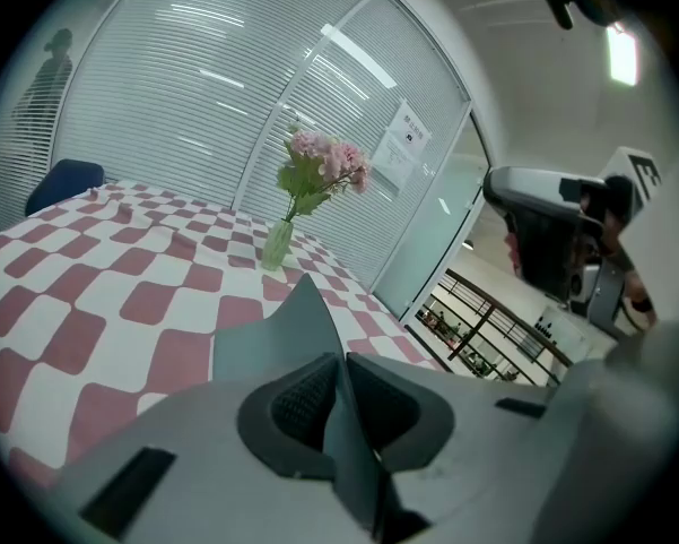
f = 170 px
How far back from the lens is the spot at pixel (304, 140) in mm? No need to be exact.
237 mm.
what is distance of the spot at pixel (197, 301) to the camera
(Unit: mm) No need to be exact.
210 mm.
What's the difference between how far the spot at pixel (414, 285) is and how far the spot at pixel (236, 307) is from the camera in mm? No need to be exact.
1749 mm.
nearer the camera? the spot at pixel (440, 163) or the spot at pixel (258, 145)
The spot at pixel (258, 145).
Where along the depth axis is the spot at pixel (390, 145), counting from the camera in mm? No need to be exact.
815 mm.
From the spot at pixel (197, 301), how far is the spot at pixel (390, 145) in mm? No need to be exact.
1107 mm.
Calculate the distance from the spot at pixel (440, 163) to the spot at pixel (414, 285). (Unit: mm) No need to be exact.
1382 mm.
